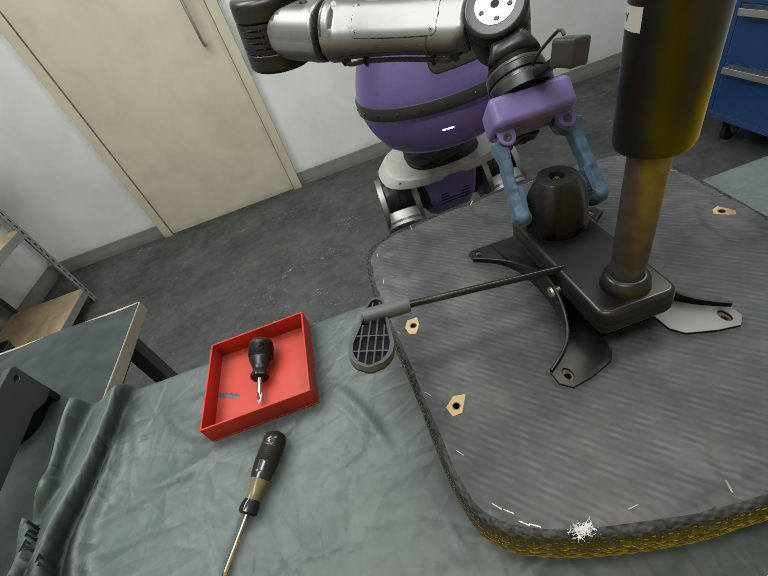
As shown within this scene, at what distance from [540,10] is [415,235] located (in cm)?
256.8

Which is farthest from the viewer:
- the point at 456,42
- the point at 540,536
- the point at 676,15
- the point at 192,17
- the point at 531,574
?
the point at 192,17

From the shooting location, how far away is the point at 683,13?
0.201 metres

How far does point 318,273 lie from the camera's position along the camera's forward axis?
193.0 cm

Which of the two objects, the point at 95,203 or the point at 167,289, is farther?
the point at 95,203

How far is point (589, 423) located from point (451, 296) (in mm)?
160

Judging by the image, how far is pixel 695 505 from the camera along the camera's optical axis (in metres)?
0.269

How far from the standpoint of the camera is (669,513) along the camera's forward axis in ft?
0.885

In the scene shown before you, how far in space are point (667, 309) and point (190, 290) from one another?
2205 mm

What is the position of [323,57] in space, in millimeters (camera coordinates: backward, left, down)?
(-515, 79, -302)

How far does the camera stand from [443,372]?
399 millimetres

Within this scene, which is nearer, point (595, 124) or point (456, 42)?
point (456, 42)

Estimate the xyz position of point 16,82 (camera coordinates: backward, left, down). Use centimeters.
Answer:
(-202.7, 189.4, -105.9)

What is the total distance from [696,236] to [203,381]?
2.123 feet

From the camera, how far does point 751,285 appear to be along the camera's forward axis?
376 millimetres

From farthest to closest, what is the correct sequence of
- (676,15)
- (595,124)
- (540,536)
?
(595,124) > (540,536) > (676,15)

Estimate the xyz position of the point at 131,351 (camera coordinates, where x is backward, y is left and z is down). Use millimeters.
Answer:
(-692, 444, 112)

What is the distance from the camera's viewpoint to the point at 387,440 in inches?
16.64

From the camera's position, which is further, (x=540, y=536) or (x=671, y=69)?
(x=540, y=536)

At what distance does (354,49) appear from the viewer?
490 millimetres

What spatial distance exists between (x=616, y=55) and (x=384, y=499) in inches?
128.36

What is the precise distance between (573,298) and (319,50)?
431mm

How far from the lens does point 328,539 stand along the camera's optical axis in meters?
0.370
